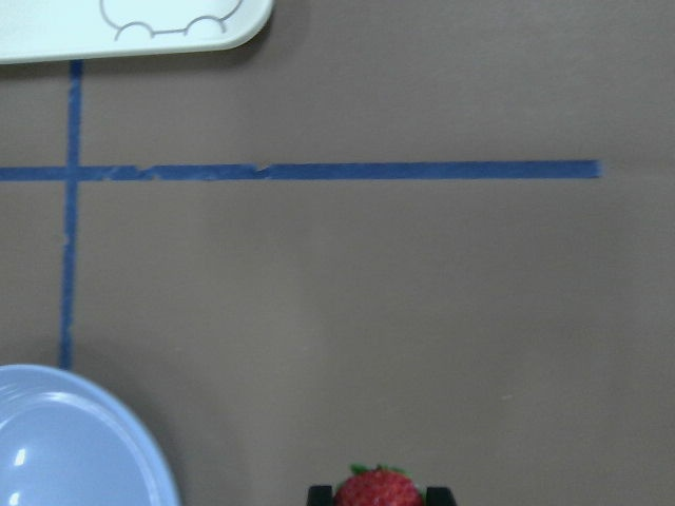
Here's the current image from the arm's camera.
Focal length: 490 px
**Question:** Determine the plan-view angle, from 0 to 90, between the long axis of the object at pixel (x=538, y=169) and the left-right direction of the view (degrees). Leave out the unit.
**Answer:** 2

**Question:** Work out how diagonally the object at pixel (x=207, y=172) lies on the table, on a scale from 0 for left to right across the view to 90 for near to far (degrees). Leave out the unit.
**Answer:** 2

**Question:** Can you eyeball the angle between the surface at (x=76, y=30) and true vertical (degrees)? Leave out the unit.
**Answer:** 87

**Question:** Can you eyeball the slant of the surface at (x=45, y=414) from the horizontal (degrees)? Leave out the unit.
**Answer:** 4

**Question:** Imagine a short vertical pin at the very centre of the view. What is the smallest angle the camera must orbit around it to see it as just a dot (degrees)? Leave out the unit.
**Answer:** 12

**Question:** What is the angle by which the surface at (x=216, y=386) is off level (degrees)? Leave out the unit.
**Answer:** 0

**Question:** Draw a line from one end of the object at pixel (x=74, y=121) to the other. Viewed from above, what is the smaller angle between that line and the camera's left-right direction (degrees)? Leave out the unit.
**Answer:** 89

